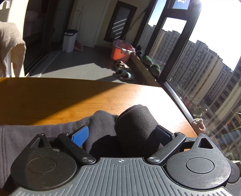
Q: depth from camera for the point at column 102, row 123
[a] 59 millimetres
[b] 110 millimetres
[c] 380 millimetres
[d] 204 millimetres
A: d
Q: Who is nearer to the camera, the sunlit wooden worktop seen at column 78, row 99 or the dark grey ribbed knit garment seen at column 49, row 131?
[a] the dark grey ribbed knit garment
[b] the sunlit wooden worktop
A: a
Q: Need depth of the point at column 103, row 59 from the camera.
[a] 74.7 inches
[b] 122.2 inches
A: a
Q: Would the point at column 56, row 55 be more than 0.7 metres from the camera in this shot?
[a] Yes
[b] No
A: a
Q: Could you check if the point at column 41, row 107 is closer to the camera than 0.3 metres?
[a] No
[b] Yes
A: b
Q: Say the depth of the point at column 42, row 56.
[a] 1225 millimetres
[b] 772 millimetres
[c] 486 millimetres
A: a
